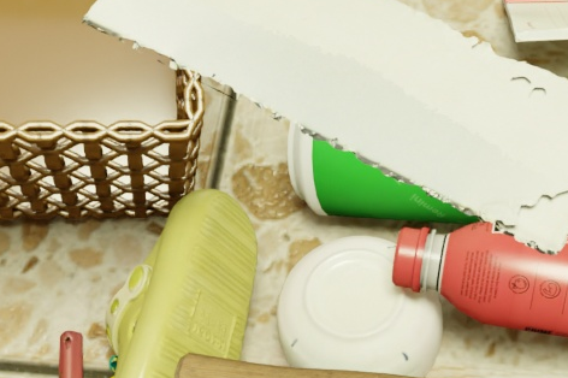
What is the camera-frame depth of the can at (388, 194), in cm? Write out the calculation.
Edges: (290, 125), (478, 219)
Physical size parallel to the image plane ≈ 13.2 cm
Size in the image = √((478 − 290)² + (219 − 125)²) = 210 px
Focal length ≈ 1100 px
Distance = focal length × physical size / size in the image = 1100 × 13.2 / 210 = 69.1 cm
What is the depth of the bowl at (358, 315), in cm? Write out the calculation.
Edges: (276, 309), (442, 309)
Physical size parallel to the image plane ≈ 10.2 cm
Size in the image = 442 − 276 = 166 px
Distance = focal length × physical size / size in the image = 1100 × 10.2 / 166 = 67.6 cm
